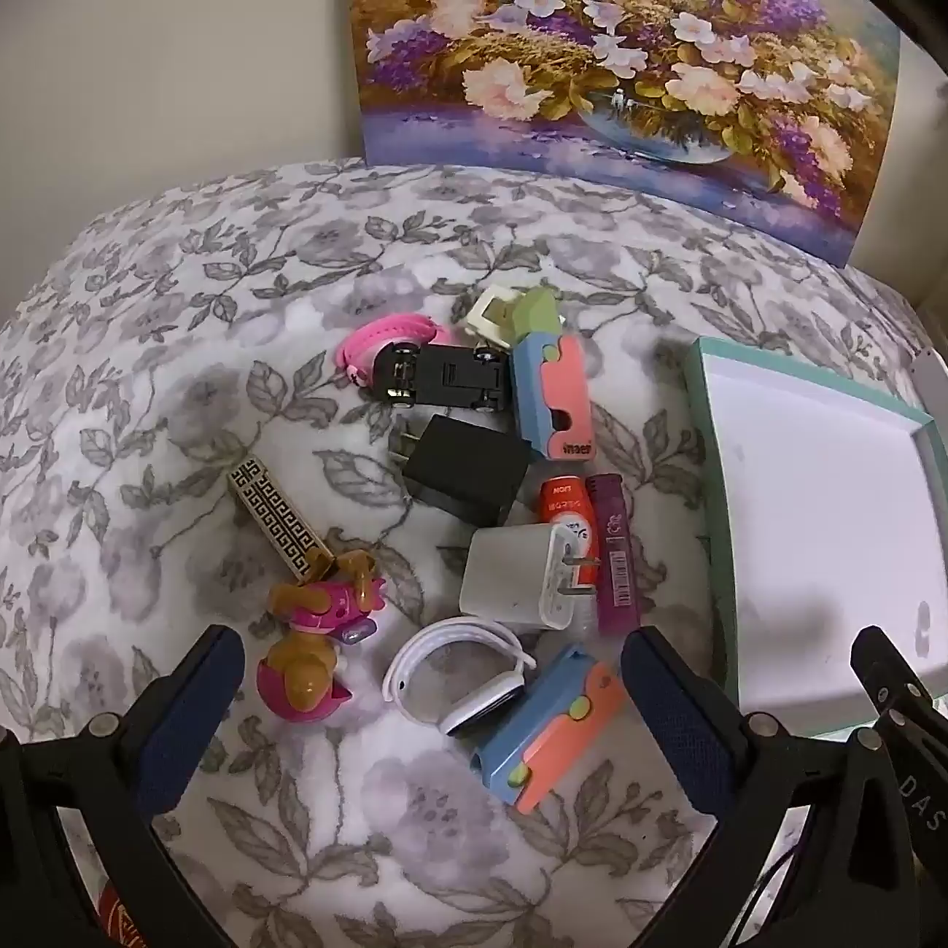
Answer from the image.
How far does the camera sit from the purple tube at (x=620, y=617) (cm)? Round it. about 19 cm
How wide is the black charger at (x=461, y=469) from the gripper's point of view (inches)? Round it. about 2 in
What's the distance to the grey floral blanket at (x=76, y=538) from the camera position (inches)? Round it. about 9 in
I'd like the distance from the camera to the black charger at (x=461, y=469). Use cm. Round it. about 21 cm
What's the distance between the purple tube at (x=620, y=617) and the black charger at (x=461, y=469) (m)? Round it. about 0.10 m
